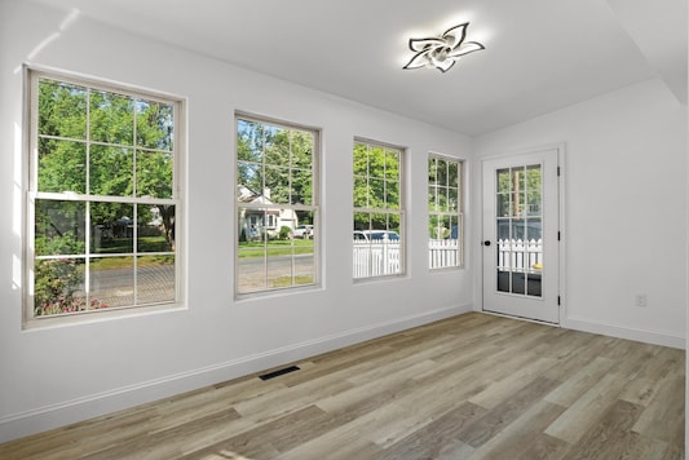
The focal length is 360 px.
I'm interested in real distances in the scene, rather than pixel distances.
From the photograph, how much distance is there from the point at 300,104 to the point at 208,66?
35.8 inches

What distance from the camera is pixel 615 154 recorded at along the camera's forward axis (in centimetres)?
434

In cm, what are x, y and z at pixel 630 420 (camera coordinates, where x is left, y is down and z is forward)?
(-186, 125, 246)

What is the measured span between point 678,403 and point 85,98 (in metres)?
4.66

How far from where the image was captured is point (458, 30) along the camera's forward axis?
284cm

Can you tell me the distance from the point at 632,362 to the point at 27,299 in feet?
16.1

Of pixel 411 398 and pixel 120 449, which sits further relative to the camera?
pixel 411 398

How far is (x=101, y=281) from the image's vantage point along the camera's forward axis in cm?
246

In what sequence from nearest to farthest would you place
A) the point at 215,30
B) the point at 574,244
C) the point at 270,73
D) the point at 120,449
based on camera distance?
1. the point at 120,449
2. the point at 215,30
3. the point at 270,73
4. the point at 574,244

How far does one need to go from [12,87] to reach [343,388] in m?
2.96

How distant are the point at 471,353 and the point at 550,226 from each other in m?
2.18

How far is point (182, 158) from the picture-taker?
2.79 m

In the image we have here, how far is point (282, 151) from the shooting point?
3.47m

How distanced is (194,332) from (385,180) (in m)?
2.73

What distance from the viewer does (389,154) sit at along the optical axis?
454 centimetres

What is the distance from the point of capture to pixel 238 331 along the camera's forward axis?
3034mm

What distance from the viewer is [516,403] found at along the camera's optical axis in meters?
2.65

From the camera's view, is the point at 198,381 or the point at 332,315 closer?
the point at 198,381

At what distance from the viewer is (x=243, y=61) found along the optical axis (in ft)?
9.79

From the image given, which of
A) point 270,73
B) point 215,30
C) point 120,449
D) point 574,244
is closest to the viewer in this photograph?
point 120,449

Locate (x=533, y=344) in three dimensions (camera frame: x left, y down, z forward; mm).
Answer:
(-2017, 1230, 3995)

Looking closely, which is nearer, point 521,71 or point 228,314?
point 228,314

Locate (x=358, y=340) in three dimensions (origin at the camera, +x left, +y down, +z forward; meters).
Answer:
(-0.15, 1.20, 3.96)
